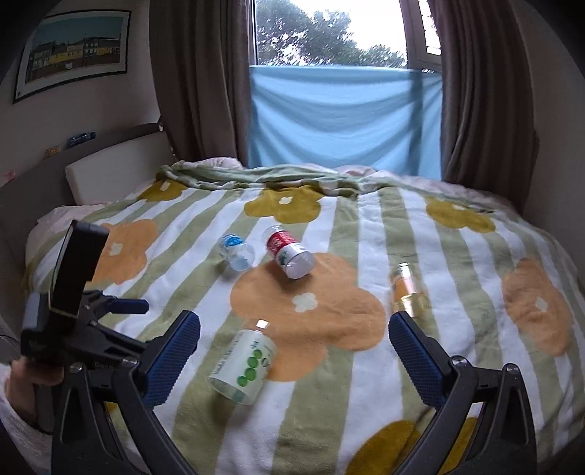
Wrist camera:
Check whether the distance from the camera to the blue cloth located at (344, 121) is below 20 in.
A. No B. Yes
A
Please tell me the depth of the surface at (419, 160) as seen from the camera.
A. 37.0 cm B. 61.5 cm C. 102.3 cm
C
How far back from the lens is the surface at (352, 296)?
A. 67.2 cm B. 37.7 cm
B
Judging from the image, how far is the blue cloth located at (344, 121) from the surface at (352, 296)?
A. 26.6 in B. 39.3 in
B
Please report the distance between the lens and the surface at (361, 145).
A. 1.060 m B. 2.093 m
A
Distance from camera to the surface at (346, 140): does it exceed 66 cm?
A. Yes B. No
A
